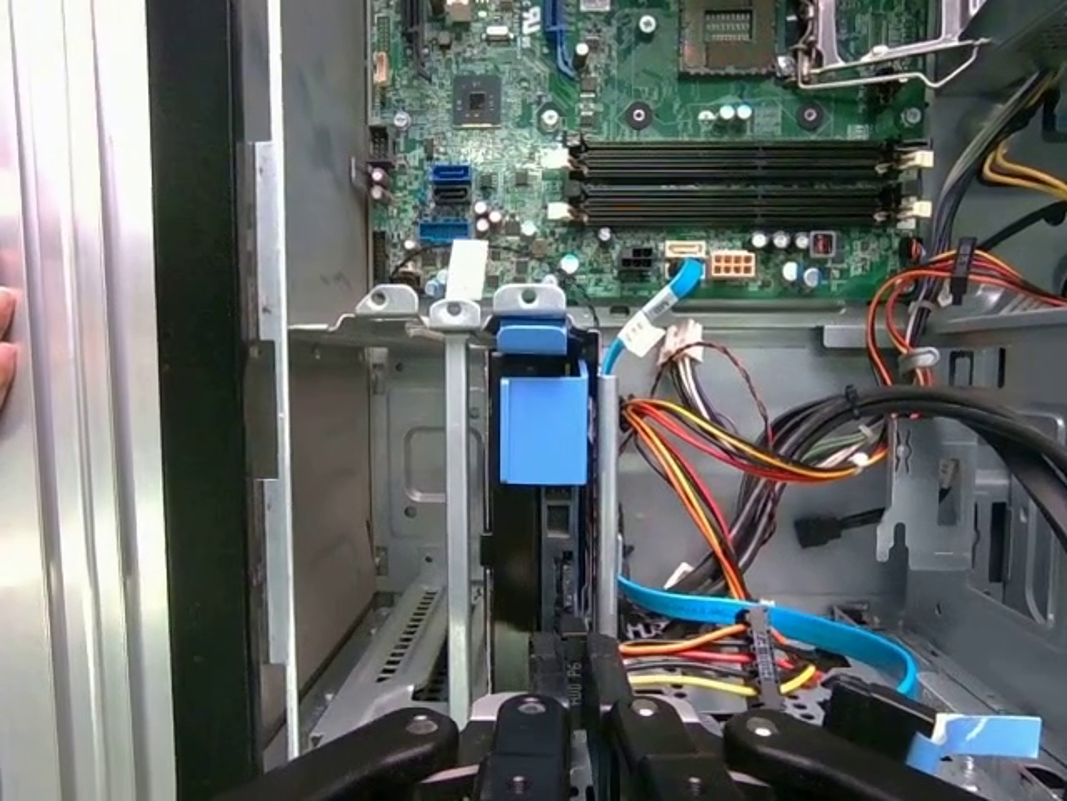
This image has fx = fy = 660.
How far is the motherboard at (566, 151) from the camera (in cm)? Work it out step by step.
True size ~ 23.3 cm
Edge pixels: (372, 151), (922, 151)
Size in the image = 922 - 372 = 550 px
Depth = focal length * true size / size in the image = 660 * 23.3 / 550 = 28.0 cm
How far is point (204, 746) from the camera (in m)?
0.15
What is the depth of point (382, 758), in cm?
9.5
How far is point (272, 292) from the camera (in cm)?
15.0
